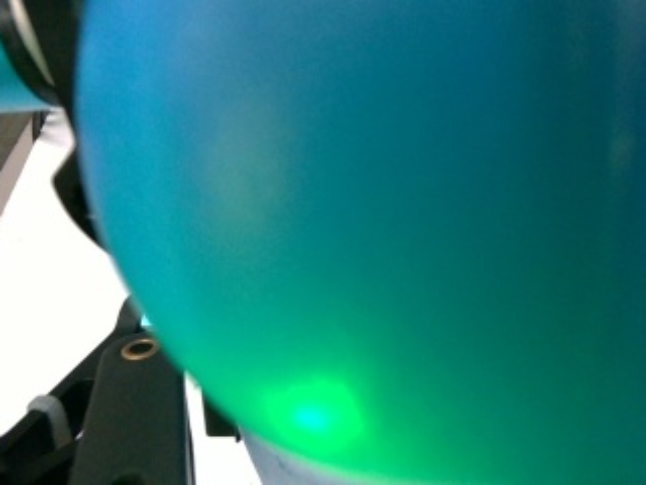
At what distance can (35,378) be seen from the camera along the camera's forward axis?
0.239 metres

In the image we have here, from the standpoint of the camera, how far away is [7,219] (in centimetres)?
30.5

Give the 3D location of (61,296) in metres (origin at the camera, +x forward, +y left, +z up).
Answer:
(0.269, 0.162, -0.033)

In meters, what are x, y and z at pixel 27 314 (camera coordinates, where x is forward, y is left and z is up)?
(0.261, 0.179, -0.043)

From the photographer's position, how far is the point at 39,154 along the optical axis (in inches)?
13.56

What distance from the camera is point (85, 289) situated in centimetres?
27.1

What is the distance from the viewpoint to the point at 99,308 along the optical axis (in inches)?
10.39

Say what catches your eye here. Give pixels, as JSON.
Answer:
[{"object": "blue bottle wall", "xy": [313, 415]}]

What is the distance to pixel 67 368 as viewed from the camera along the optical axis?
0.242 m

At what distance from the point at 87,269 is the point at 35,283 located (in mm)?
33

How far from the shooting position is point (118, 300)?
26.8 centimetres

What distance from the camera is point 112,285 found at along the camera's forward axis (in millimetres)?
273
